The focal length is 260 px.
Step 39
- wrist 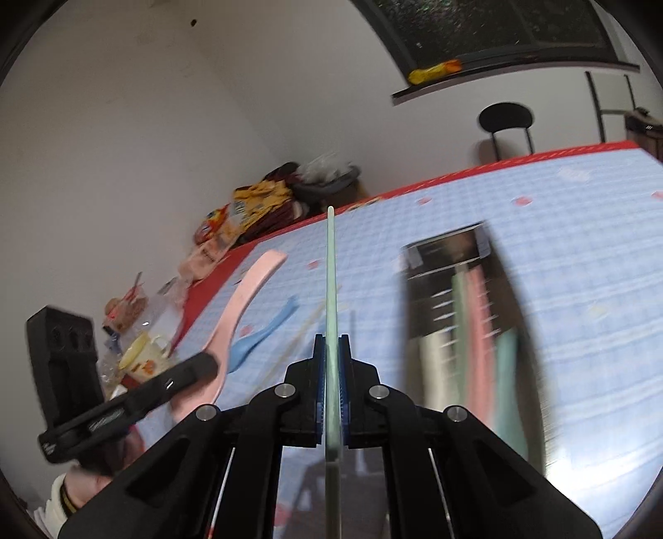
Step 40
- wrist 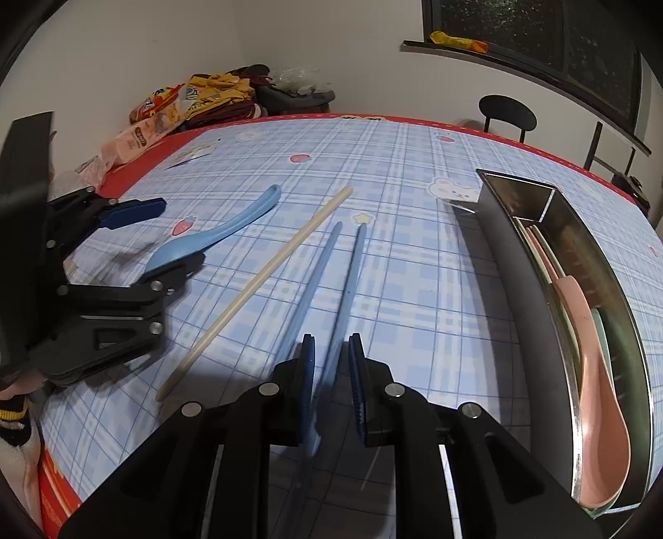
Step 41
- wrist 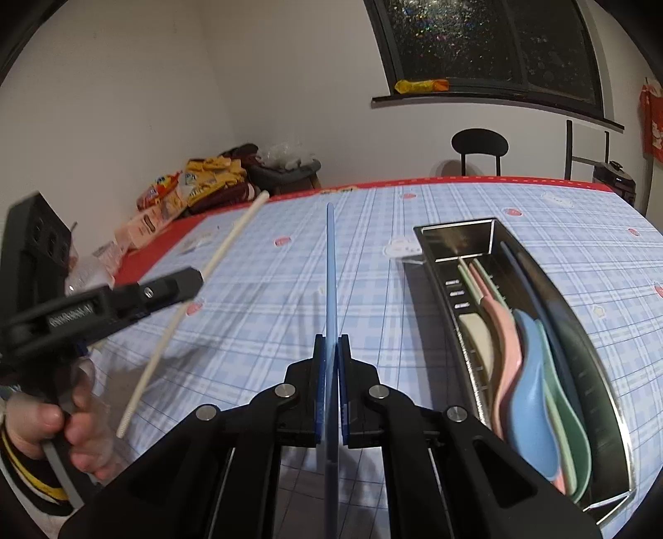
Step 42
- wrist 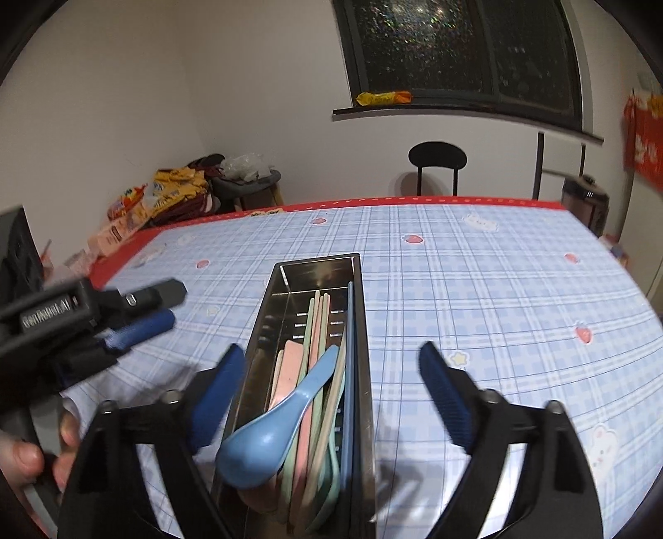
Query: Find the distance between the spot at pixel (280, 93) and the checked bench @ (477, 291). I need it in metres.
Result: It's about 1.219 m.
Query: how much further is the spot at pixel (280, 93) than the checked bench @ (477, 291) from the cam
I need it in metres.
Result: Estimated 0.727 m.
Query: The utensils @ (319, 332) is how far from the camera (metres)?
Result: It's about 0.237 m away.
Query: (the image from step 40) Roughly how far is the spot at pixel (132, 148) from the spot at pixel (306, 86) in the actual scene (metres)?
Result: ~0.640 m
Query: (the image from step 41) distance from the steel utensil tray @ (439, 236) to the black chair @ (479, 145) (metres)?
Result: Around 0.888 m, point to point.
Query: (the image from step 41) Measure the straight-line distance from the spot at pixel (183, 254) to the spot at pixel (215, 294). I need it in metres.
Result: Estimated: 0.215 m.
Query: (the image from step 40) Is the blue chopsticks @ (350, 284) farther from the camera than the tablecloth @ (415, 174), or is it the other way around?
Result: The farther one is the tablecloth.
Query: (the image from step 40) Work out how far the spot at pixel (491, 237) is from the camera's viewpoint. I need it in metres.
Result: Maybe 0.167 m.
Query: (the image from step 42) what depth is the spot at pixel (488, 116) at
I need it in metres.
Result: 0.842 m from the camera.
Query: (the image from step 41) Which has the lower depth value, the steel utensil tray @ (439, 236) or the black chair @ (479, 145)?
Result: The steel utensil tray, it seems.
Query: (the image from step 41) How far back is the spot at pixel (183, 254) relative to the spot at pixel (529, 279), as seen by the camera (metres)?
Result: By about 0.286 m.
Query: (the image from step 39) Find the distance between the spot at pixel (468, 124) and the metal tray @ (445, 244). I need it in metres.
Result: 1.023 m or so.
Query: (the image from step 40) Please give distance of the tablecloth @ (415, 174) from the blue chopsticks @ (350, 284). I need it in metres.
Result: Just about 0.161 m.
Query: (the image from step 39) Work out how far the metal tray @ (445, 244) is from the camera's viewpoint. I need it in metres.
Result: Close to 0.254 m.
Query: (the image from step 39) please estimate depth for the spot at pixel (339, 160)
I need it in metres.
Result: Close to 1.062 m.
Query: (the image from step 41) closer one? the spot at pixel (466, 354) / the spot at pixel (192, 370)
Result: The spot at pixel (466, 354), by the look of it.
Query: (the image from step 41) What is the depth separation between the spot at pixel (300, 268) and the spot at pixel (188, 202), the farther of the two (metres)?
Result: 0.446 m more distance.
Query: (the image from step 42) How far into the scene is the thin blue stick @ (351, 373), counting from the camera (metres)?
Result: Looks like 0.181 m.
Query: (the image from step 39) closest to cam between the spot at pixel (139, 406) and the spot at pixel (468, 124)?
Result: It's the spot at pixel (139, 406).
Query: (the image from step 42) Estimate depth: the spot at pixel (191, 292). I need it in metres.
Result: 0.348 m from the camera.
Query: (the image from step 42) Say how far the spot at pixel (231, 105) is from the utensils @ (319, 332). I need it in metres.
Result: roughly 1.329 m
